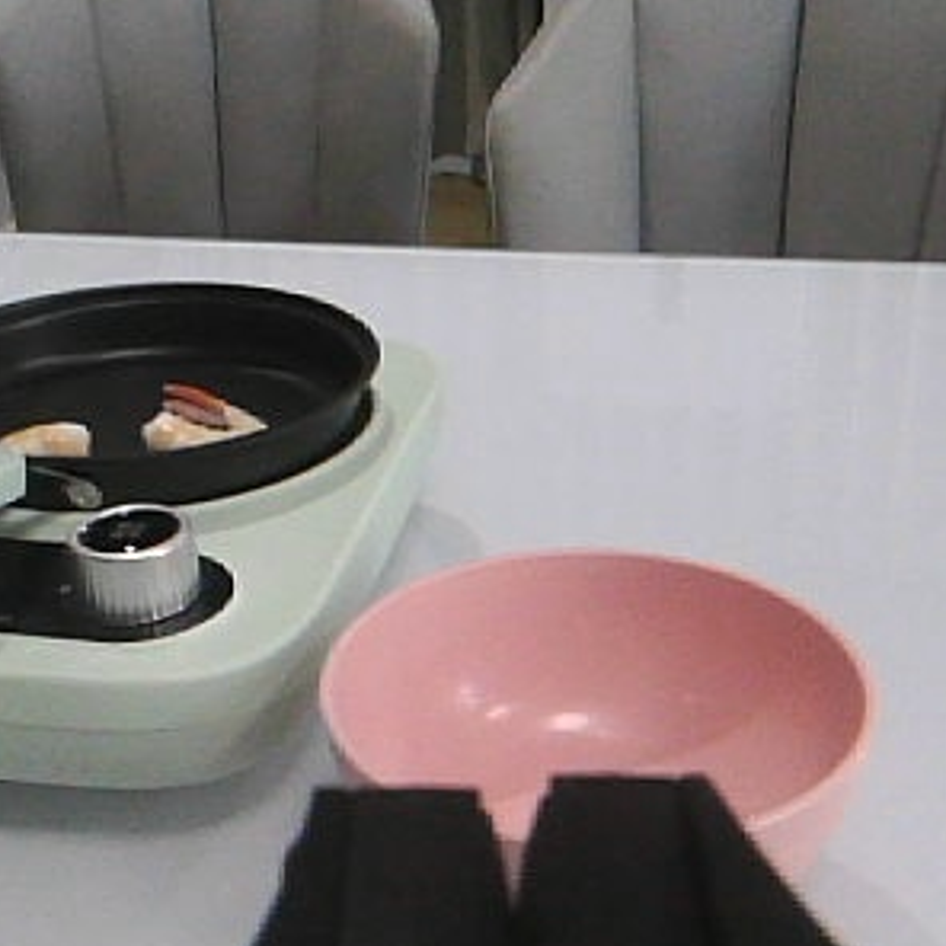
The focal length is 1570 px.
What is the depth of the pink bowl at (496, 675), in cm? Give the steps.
Physical size ≈ 13.1 cm
Opposite edges: (320, 692), (869, 724)
Size in the image = √((869 − 320)² + (724 − 692)²) = 550 px
Depth = focal length × physical size / size in the image = 1570 × 13.1 / 550 = 37.4 cm
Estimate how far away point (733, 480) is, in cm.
62.3
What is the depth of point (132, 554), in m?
0.40
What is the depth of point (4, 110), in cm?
167.0
